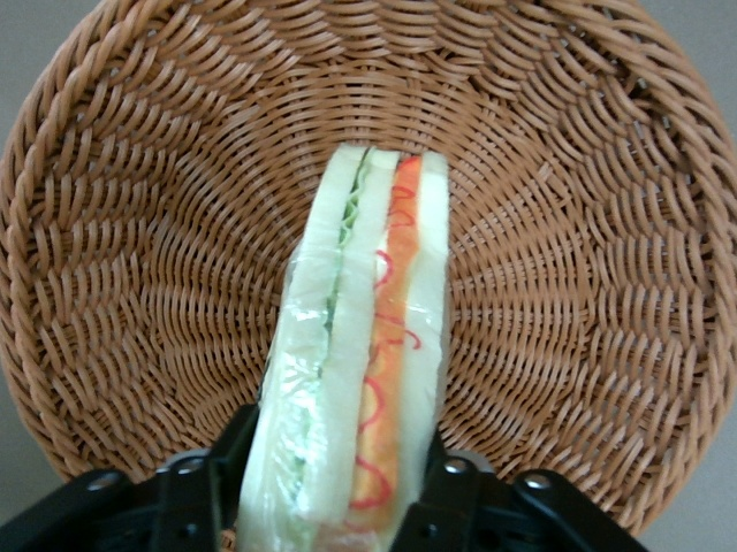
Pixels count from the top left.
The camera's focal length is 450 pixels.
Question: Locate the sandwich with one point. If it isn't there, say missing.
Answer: (350,378)

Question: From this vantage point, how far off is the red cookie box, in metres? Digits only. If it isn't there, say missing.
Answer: missing

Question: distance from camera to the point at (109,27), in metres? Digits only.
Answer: 0.153

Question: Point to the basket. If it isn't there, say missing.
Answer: (576,230)

